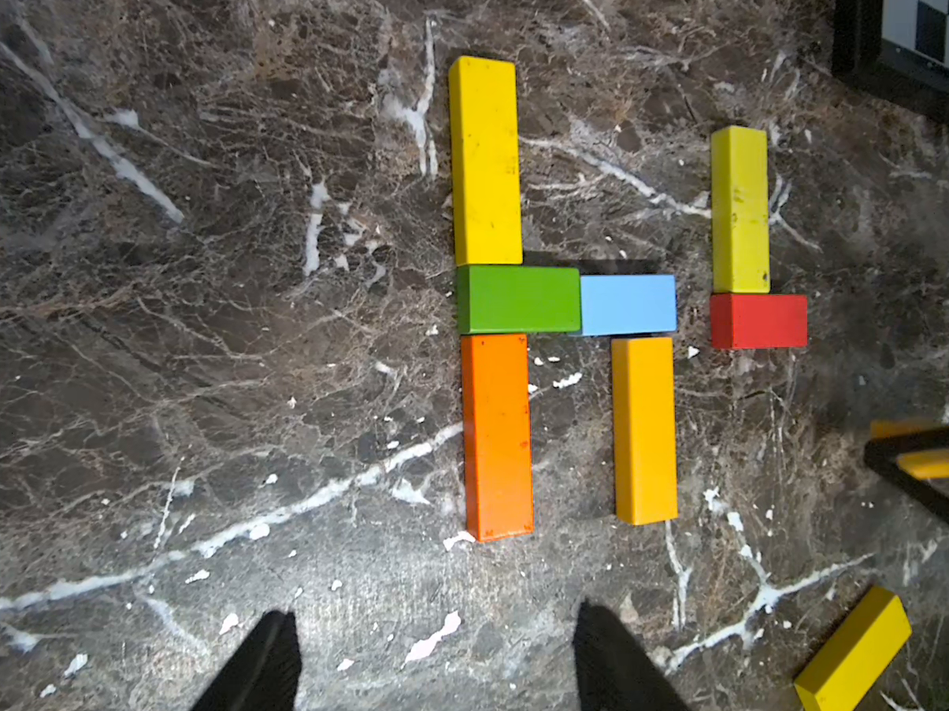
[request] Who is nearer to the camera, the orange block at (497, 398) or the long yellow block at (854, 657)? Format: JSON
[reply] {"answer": "orange block"}
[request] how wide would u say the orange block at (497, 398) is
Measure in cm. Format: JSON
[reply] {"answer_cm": 3.2}
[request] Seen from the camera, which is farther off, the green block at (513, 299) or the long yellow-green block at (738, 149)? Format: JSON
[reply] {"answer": "long yellow-green block"}
